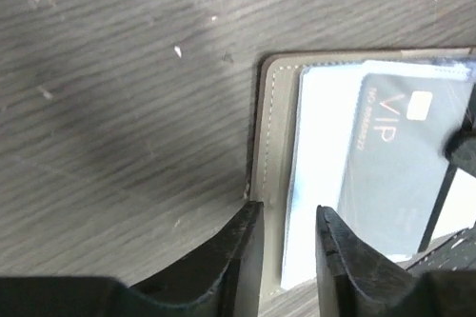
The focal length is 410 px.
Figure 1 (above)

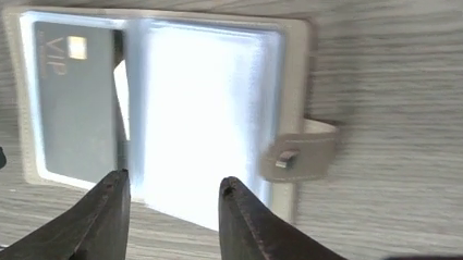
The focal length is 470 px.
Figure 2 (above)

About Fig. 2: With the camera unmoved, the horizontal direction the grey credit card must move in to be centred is right.
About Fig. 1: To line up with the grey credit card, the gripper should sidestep right.
